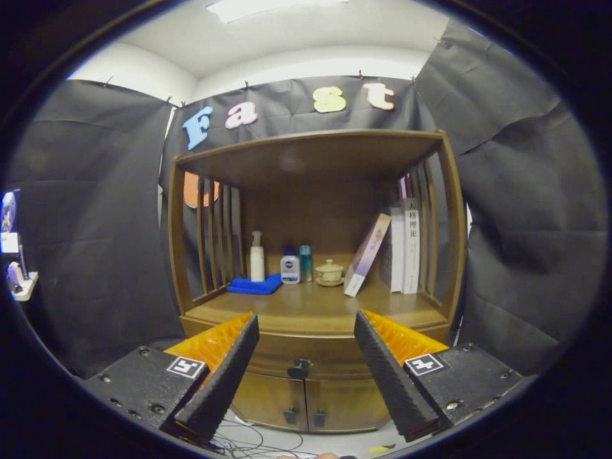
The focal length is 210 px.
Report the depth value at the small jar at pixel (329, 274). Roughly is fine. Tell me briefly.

Around 57 cm.

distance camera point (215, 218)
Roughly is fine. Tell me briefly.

It's 60 cm away.

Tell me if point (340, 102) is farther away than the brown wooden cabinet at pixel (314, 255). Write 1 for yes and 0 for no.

1

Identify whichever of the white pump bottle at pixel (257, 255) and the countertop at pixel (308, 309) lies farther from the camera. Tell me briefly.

It's the white pump bottle.

